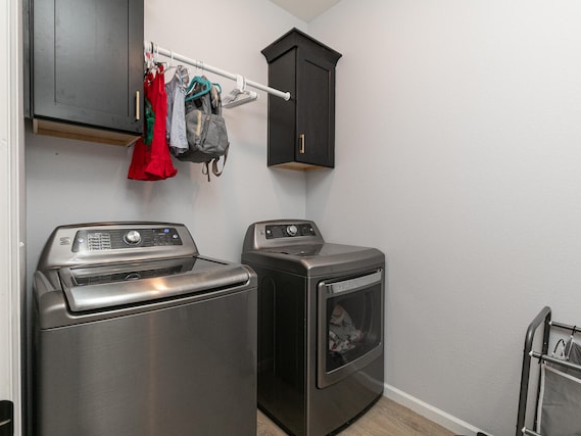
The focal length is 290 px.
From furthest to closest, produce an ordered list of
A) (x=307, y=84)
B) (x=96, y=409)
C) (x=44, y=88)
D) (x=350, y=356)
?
(x=307, y=84)
(x=350, y=356)
(x=44, y=88)
(x=96, y=409)

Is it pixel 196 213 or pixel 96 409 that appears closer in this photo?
pixel 96 409

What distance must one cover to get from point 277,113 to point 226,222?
85 centimetres

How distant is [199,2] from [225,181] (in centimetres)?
110

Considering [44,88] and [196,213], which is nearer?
[44,88]

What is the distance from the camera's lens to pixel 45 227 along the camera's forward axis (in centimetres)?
138

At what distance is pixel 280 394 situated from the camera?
63.3 inches

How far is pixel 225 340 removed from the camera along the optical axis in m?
1.12

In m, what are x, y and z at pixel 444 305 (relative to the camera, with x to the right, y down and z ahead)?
(0.87, 0.49, 1.61)

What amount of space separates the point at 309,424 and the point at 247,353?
0.60 metres

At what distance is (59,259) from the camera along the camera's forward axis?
1192 millimetres

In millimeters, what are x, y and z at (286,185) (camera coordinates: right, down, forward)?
(-30, -258, 2302)

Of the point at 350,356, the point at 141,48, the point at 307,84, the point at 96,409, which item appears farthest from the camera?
the point at 307,84

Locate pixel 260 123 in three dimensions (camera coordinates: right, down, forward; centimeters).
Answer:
(-21, -69, 213)

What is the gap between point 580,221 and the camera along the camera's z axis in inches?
46.7

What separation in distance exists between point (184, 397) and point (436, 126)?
5.80 ft

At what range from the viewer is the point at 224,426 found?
3.71 feet

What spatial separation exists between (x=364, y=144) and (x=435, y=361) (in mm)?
1416

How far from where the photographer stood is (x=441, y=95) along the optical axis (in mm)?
1609

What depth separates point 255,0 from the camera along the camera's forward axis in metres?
2.10

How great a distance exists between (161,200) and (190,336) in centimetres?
94

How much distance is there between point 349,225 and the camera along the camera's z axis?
6.87ft

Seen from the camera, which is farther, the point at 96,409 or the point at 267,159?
the point at 267,159
